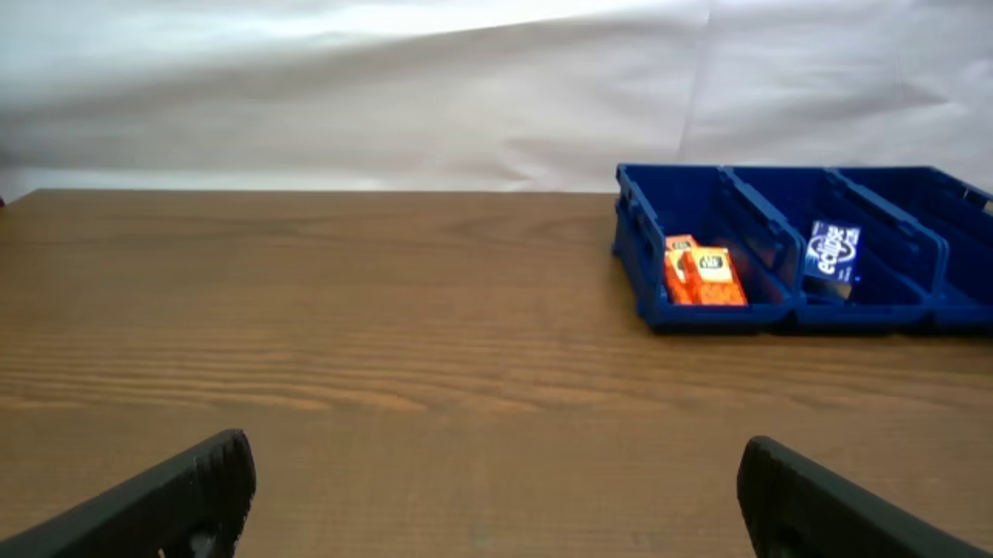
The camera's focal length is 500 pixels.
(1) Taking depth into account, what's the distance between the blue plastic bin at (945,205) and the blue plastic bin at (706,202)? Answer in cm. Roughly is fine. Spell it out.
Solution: Twenty centimetres
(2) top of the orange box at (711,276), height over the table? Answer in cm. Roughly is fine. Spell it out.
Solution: Five centimetres
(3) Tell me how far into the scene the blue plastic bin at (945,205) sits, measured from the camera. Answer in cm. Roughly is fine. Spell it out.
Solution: Forty-four centimetres
